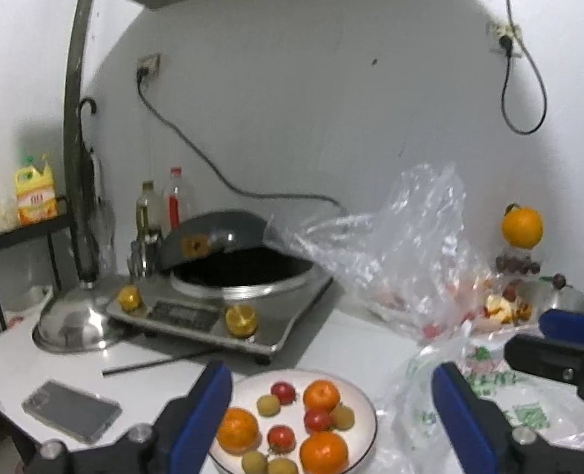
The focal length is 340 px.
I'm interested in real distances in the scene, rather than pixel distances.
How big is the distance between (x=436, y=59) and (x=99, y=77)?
3.561 feet

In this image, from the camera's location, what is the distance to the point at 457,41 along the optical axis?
65.5cm

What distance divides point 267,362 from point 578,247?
81.9 centimetres

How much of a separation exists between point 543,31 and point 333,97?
0.610 meters

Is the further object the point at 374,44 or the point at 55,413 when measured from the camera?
the point at 374,44

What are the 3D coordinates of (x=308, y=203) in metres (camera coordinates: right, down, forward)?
(0.041, -0.083, 0.841)

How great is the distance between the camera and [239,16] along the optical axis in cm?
80.0

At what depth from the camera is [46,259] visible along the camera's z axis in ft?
3.301

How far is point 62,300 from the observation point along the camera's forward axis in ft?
1.861

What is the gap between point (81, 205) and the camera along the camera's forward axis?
38.81 inches

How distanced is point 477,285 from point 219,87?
79.8cm

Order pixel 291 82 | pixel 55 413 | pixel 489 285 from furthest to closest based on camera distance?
pixel 291 82, pixel 489 285, pixel 55 413

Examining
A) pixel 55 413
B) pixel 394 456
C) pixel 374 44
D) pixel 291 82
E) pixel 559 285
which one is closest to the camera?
pixel 394 456

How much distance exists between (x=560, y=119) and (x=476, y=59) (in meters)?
0.261

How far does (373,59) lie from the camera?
72.7 centimetres

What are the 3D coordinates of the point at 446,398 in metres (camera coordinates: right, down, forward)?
(0.051, 0.053, 0.094)

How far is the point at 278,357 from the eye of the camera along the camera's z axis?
47.2cm

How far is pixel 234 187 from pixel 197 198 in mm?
123

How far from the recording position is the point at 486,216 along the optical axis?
0.716 meters

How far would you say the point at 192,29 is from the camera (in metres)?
0.846

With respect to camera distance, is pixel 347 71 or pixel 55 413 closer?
pixel 55 413

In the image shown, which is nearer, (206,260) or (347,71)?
(206,260)

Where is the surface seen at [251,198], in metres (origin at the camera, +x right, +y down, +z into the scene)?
(-0.108, -0.103, 0.882)
